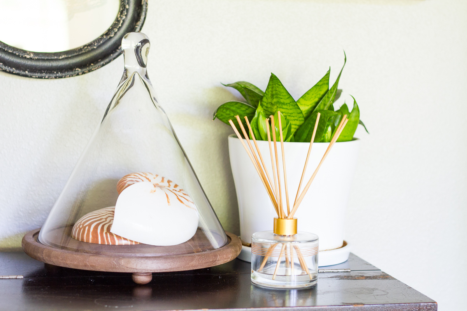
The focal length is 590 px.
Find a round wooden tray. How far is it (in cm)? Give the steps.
Pixel: (130, 259)
Endpoints: (23, 249), (232, 259)
Size in the image = √((232 - 23)² + (259 - 249)²) = 209 px
Actual size ≈ 23.9 cm
Distance = focal length × actual size / size in the image = 590 × 23.9 / 209 = 67.5 cm
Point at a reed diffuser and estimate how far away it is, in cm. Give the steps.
Pixel: (285, 238)
Endpoints: (278, 111), (286, 287)
Size in the image = √((286 - 278)² + (287 - 111)²) = 176 px
Actual size ≈ 21.5 cm
Distance = focal length × actual size / size in the image = 590 × 21.5 / 176 = 72.1 cm
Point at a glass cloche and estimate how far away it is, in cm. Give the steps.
Pixel: (135, 187)
Endpoints: (126, 36), (143, 282)
Size in the image = √((143 - 126)² + (282 - 36)²) = 247 px
Actual size ≈ 30.5 cm
Distance = focal length × actual size / size in the image = 590 × 30.5 / 247 = 72.9 cm
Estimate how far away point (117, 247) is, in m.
0.687
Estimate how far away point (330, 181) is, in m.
0.793
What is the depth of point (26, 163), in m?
0.881
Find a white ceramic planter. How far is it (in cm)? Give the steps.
Pixel: (316, 198)
Endpoints: (235, 185), (350, 190)
Size in the image = √((350 - 235)² + (190 - 185)²) = 115 px
Actual size ≈ 15.6 cm
Distance = focal length × actual size / size in the image = 590 × 15.6 / 115 = 80.0 cm
